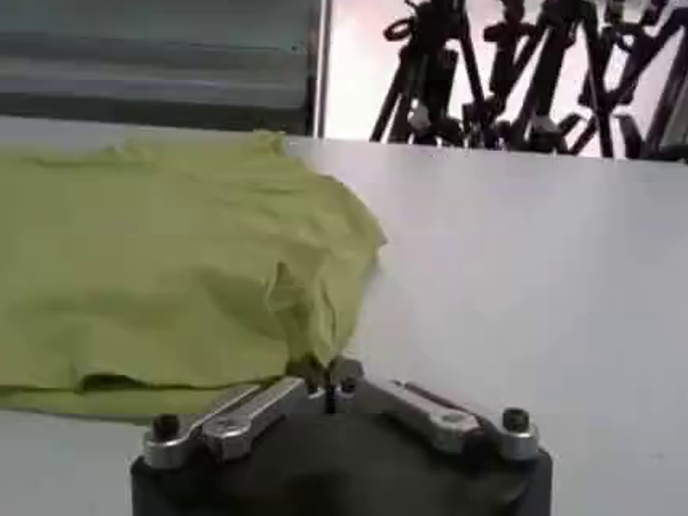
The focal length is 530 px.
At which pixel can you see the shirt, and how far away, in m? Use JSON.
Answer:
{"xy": [113, 255], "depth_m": 0.301}

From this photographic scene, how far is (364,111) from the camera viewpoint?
1.402 meters

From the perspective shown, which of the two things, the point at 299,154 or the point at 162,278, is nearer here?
the point at 162,278

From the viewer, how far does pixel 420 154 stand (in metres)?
0.531

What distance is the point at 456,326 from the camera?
0.299m

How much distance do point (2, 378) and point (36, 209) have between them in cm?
16.5

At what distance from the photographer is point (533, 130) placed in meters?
1.169

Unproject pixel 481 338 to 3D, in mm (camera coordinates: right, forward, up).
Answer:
(75, 291, -44)

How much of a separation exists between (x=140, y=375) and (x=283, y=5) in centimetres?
118.3

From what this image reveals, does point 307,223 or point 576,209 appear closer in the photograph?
point 307,223

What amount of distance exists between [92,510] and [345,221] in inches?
9.49

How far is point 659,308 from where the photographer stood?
0.331 metres

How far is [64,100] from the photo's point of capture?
1.245 m

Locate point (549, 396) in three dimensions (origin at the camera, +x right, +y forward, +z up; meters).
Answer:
(0.099, 0.259, -0.067)

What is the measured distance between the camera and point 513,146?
3.825ft

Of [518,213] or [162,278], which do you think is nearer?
[162,278]

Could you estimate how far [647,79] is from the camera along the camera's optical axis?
1.356 m

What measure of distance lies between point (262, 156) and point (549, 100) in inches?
36.37
